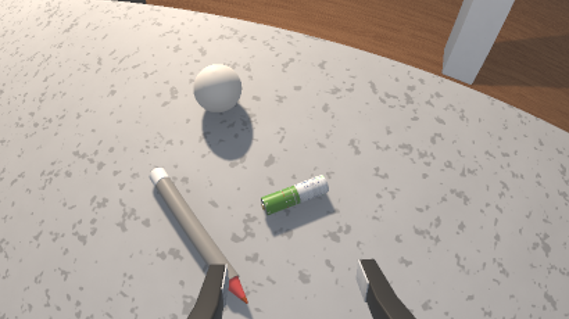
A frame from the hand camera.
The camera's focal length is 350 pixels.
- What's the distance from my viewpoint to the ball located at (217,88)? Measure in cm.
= 27.4
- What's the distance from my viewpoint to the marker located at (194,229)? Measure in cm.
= 23.3
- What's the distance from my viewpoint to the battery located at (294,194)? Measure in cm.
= 24.9
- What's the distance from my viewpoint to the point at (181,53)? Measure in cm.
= 35.4
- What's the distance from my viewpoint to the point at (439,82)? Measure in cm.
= 33.5
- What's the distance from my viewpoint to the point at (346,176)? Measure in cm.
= 27.3
